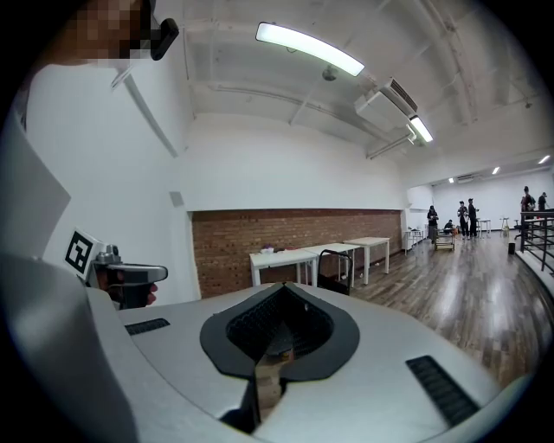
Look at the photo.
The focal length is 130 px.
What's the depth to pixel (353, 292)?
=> 1.79 m
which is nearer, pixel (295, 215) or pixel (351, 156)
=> pixel (295, 215)
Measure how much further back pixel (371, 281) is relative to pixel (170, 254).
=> 0.75 m
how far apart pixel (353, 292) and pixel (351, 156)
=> 2.79 m
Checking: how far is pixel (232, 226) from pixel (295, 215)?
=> 1.04 m
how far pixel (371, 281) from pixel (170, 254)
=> 3.17 m
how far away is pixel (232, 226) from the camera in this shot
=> 1.86 m
